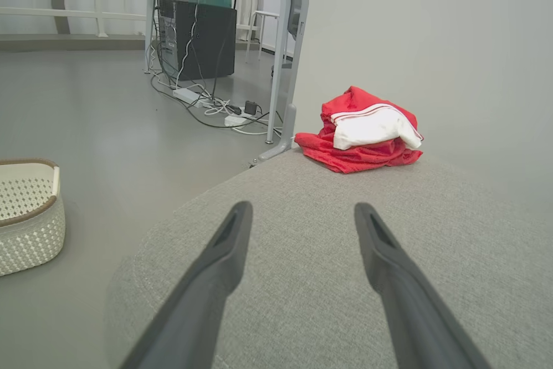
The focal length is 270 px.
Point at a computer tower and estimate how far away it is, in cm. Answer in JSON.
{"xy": [208, 61], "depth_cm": 175.1}
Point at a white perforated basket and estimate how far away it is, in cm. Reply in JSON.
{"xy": [10, 207], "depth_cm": 62.0}
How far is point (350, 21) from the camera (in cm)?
79.2
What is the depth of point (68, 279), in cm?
56.7
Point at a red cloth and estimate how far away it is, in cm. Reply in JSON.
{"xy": [365, 157], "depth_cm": 37.3}
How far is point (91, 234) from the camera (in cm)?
68.2
